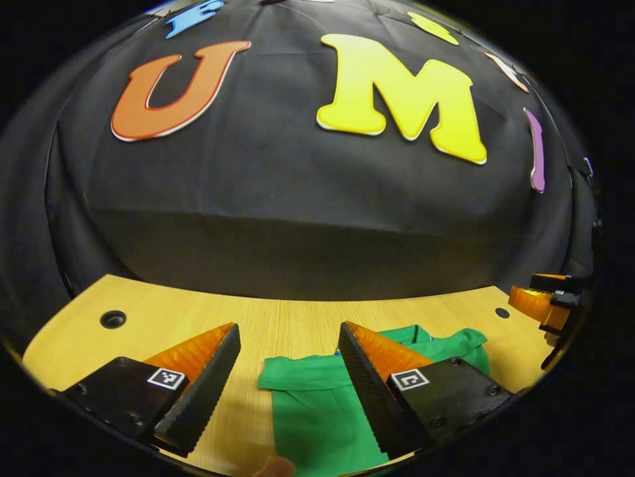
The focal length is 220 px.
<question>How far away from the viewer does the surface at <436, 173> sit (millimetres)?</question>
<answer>around 292 millimetres</answer>
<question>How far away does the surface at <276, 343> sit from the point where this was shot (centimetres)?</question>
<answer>around 23.9 centimetres</answer>
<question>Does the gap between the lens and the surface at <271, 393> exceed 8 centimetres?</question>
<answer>yep</answer>
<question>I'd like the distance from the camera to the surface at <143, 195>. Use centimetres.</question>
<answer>around 24.6 centimetres</answer>
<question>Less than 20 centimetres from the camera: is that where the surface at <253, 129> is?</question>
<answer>nope</answer>
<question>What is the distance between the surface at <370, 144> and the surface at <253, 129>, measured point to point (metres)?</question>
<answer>around 0.167 metres</answer>
